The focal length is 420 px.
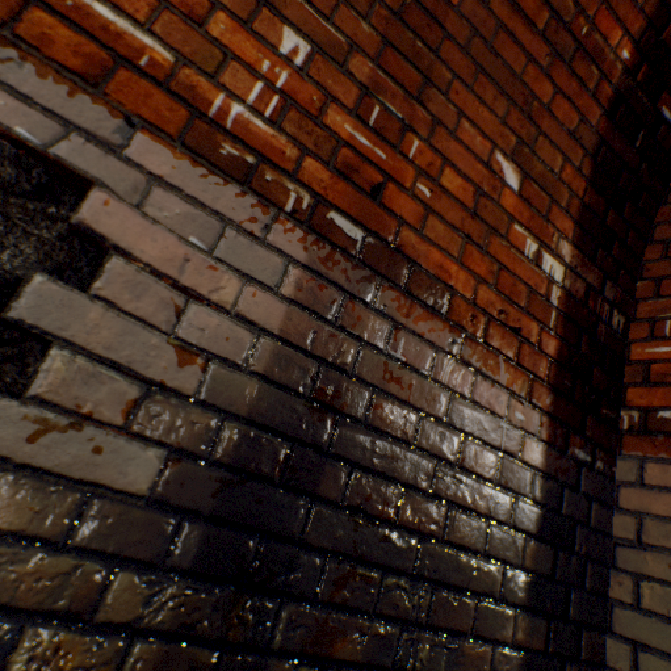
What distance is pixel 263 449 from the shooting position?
0.85 m

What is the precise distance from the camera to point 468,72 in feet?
4.35

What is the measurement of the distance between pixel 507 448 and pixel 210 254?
3.19 feet

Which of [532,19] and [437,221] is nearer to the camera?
[437,221]

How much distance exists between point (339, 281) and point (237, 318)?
0.28 m

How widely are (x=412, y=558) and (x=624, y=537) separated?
875mm

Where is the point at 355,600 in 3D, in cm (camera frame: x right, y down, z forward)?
(4, 56, 89)

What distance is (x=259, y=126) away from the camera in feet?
3.15

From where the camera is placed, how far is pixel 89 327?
69 centimetres

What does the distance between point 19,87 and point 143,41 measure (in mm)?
262

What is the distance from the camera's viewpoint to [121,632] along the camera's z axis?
68cm

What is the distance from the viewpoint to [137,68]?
840 mm

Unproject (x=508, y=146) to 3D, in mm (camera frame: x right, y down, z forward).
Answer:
(585, -639, 1409)

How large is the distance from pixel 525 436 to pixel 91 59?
1.41 meters

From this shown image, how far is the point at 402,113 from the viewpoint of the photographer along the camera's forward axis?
119 centimetres

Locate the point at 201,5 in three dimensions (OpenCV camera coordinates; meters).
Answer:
(-0.30, -0.73, 0.93)

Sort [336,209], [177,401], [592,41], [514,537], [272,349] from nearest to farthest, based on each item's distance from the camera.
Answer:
1. [177,401]
2. [272,349]
3. [336,209]
4. [514,537]
5. [592,41]

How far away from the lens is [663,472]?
1370 mm

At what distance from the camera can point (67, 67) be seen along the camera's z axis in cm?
78

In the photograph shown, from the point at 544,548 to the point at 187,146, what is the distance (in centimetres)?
141

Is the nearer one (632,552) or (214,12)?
(214,12)

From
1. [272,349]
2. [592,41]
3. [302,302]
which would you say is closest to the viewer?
[272,349]

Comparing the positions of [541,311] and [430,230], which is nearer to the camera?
[430,230]
